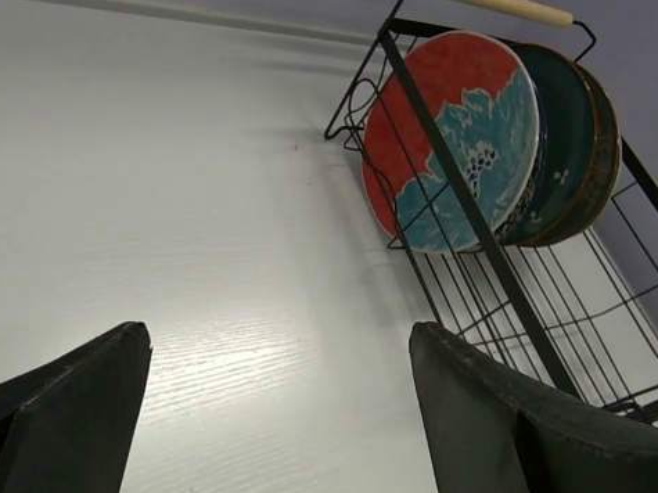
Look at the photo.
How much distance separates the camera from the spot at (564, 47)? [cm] 88.3 cm.
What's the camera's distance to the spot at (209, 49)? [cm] 62.6 cm.
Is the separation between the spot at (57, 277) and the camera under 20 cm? No.
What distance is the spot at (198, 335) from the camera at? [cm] 42.3 cm.
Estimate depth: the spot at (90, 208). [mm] 437 mm.
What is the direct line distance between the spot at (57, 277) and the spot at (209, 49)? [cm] 35.0 cm.
